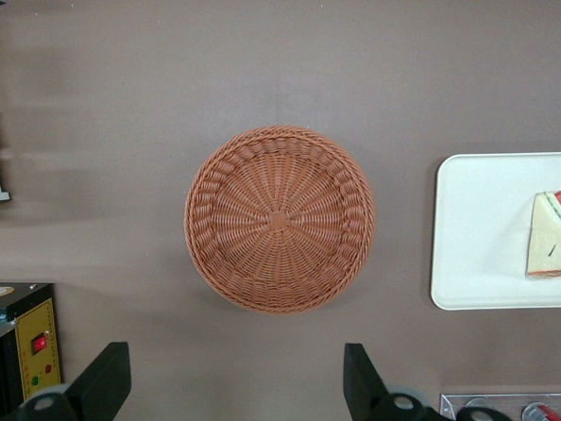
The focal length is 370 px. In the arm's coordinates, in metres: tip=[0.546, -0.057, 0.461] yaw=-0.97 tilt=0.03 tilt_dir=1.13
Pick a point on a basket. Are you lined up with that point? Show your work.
Basket: pixel (280, 217)
Spot straight below the gripper: (262, 226)
Offset right in the picture ≈ 0.029 m
Offset up in the picture ≈ 0.014 m
Picture right, in the arm's axes = (cos(yaw), sin(yaw)) = (cos(-0.97), sin(-0.97)) = (0.565, -0.825)
Picture up, in the arm's axes = (-sin(yaw), cos(yaw)) = (0.825, 0.565)
Move = offset right × picture right + offset up × picture up = 0.029 × (0.565, -0.825) + 0.014 × (0.825, 0.565) = (0.028, -0.016) m
Target = tip + move = (0.546, -0.057) + (0.028, -0.016) = (0.574, -0.073) m
Distance to move = √(0.028² + (-0.016)²) = 0.032 m
Lined up (within 0.02 m)? 0.032 ≥ 0.02, so no
